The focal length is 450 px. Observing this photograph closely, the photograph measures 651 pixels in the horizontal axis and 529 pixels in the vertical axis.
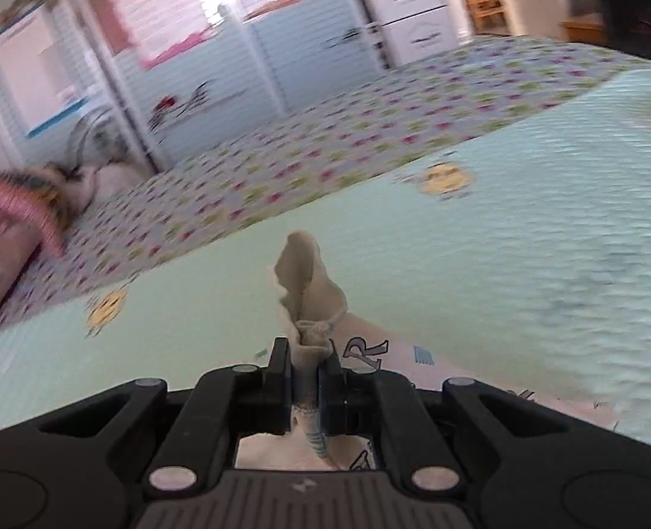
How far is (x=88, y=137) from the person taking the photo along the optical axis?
6.454ft

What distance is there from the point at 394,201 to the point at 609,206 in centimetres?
28.5

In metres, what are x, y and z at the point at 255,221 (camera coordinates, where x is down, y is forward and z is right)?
(-0.072, 0.735, -0.116)

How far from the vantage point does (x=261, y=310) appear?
0.505 m

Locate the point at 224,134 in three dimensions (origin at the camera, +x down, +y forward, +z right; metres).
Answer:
(-0.633, 2.083, -0.493)

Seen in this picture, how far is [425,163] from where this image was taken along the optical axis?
0.658 metres

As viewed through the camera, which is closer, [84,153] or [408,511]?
[408,511]

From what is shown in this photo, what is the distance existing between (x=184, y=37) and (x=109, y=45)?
373 mm

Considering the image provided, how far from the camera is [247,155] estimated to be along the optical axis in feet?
3.542

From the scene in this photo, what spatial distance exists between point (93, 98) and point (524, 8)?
8.367 ft

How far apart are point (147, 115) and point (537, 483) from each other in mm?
2250

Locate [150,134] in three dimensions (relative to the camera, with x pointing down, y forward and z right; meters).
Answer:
(-0.639, 2.021, -0.865)

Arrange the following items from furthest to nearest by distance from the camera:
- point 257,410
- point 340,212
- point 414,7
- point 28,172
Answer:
point 414,7 > point 28,172 > point 340,212 > point 257,410

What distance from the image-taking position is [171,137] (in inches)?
80.51

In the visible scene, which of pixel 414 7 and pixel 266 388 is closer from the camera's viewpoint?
pixel 266 388

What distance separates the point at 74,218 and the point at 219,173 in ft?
2.093

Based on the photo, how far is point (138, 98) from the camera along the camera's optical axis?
75.59 inches

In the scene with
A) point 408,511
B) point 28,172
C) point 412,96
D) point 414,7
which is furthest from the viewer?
point 414,7

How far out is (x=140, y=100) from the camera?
192.9 centimetres

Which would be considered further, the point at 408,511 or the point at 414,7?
the point at 414,7

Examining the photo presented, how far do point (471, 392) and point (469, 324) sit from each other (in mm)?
298

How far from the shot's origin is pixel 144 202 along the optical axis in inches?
44.13

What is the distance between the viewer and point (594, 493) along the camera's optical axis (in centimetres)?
5.0
